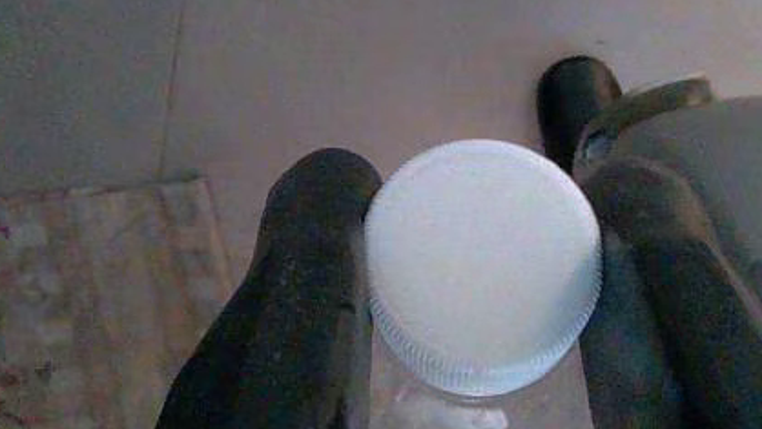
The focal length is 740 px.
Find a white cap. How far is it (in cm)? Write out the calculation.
Location: (480, 232)
Endpoints: (475, 142), (493, 393)
Size in pixels = sqrt((493 - 475)**2 + (393 - 142)**2) = 252 px
Physical size ~ 3.0 cm
Distance from the camera = focal length * physical size / size in pixels = 740 * 3.0 / 252 = 8.8 cm
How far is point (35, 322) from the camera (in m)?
0.694
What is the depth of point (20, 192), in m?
0.679
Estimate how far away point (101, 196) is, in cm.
67.3
